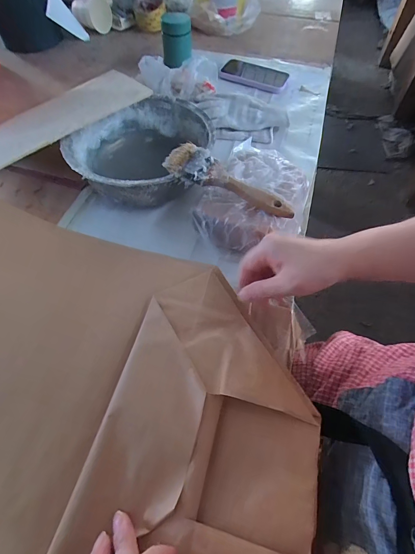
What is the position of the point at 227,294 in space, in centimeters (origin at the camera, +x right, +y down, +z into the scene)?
(2.2, 2.0, 33.6)

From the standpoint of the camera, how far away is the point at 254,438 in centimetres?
26.1

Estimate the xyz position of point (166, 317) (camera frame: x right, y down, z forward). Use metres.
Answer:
(-0.042, 0.042, 0.308)

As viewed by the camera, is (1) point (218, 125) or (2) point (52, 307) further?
(1) point (218, 125)

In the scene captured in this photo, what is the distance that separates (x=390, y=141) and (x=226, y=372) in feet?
6.142

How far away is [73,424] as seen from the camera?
27.0 cm

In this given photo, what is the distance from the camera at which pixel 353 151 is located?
5.274 feet

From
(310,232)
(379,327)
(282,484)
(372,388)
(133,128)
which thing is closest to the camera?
(282,484)

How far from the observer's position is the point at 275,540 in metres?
0.219

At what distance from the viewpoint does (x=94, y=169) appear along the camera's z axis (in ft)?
1.483

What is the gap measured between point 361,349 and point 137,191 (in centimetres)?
38.2

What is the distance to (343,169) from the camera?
1.533 m

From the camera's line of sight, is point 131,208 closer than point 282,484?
No

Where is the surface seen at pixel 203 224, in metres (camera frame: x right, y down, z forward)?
(-0.005, -0.071, 0.405)

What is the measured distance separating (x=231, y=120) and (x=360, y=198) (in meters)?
1.089

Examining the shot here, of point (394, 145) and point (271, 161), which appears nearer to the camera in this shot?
point (271, 161)

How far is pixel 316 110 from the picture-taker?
2.017ft

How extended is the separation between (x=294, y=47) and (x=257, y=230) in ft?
2.362

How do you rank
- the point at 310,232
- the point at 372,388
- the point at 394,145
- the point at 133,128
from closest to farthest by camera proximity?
the point at 372,388
the point at 133,128
the point at 310,232
the point at 394,145

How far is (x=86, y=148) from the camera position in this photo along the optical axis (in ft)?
1.552

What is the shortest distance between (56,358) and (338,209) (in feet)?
4.492

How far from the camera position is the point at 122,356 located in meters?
0.314

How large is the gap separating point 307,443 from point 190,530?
114 mm
